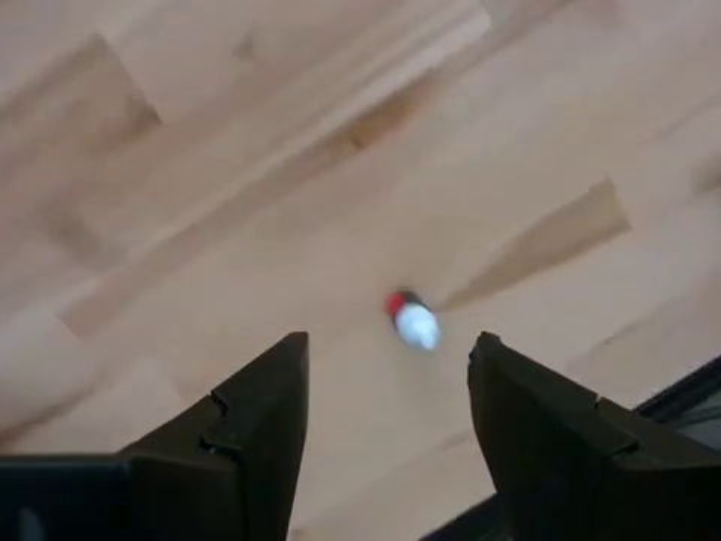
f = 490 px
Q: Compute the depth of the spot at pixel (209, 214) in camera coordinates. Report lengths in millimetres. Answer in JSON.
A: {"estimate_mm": 229}
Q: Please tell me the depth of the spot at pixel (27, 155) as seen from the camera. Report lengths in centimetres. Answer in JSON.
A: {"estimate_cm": 21.3}
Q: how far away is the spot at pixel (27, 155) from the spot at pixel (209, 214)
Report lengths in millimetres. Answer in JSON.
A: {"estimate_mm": 82}
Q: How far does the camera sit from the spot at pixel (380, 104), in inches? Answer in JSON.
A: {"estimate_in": 8.9}
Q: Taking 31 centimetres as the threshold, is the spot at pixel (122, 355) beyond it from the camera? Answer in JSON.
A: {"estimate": false}
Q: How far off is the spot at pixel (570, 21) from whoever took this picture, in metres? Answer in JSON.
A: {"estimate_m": 0.228}
